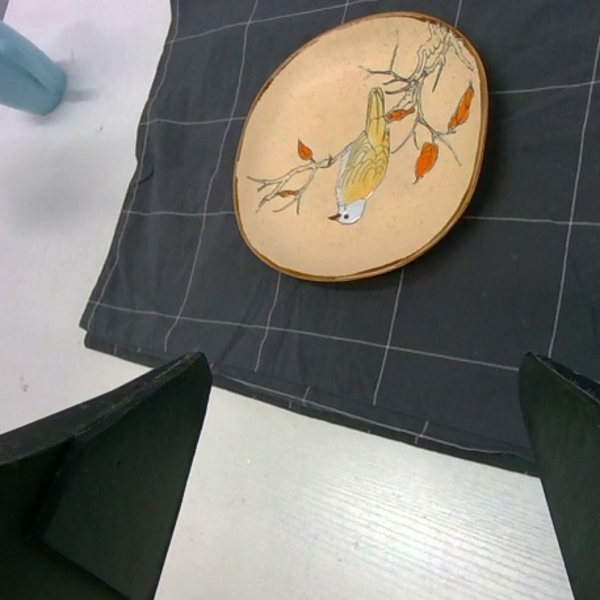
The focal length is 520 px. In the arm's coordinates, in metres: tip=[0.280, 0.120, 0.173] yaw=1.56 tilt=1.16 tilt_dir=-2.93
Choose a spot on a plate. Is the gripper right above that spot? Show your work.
Plate: at (363, 145)
Where the gripper would land: (497, 395)
Error right in the image ≈ -0.082 m
Error up in the image ≈ 0.177 m
Image right, in the arm's axes = (cos(yaw), sin(yaw)) = (cos(1.56), sin(1.56)) = (0.011, 1.000)
Image up, in the arm's axes = (-sin(yaw), cos(yaw)) = (-1.000, 0.011)
Move = error right × image right + error up × image up = -0.082 × (0.011, 1.000) + 0.177 × (-1.000, 0.011) = (-0.178, -0.080) m
New position = tip + move = (0.280, 0.120) + (-0.178, -0.080) = (0.102, 0.040) m
Distance to move = √((-0.178)² + (-0.080)²) = 0.195 m
Lined up (within 0.02 m)? 0.195 ≥ 0.02, so no
